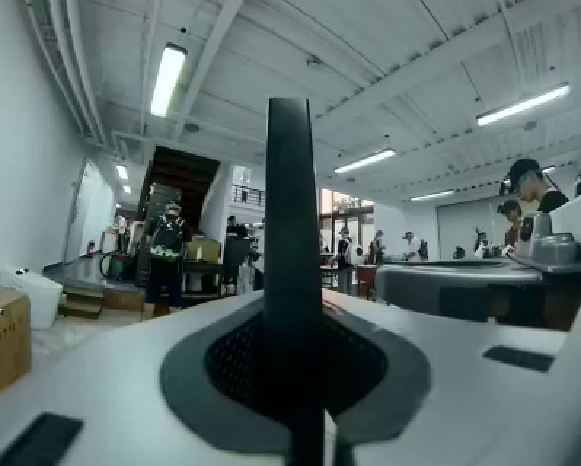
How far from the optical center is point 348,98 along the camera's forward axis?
2.185m

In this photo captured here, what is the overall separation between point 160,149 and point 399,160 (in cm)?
445.1

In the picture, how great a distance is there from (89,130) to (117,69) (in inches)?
60.88

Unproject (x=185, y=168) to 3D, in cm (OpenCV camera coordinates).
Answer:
(-207.5, -121.4, 391.6)

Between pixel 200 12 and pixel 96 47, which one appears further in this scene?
pixel 96 47

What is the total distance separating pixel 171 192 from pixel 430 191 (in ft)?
18.341

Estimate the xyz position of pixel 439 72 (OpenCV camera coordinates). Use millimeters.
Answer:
(1407, -1401, 1441)

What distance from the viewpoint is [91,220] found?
419.9 cm

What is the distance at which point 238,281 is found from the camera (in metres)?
3.604

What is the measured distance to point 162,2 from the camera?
94.2 centimetres

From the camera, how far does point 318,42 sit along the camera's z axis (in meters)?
1.441

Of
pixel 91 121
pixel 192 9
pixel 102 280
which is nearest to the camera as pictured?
pixel 192 9

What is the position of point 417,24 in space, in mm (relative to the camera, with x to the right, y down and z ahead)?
(1070, -1620, 1119)

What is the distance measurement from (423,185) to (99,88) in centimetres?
654.7

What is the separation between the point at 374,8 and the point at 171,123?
3056mm

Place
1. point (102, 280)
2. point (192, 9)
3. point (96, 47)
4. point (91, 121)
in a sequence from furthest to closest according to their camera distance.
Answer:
point (102, 280) > point (91, 121) > point (96, 47) > point (192, 9)

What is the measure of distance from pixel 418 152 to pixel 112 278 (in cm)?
561.2

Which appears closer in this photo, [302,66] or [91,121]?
[302,66]

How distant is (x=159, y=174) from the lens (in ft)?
12.426

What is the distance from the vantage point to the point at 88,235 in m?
4.205

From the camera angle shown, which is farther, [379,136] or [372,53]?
[379,136]

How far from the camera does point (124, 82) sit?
5.955ft

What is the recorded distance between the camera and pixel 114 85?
72.14 inches
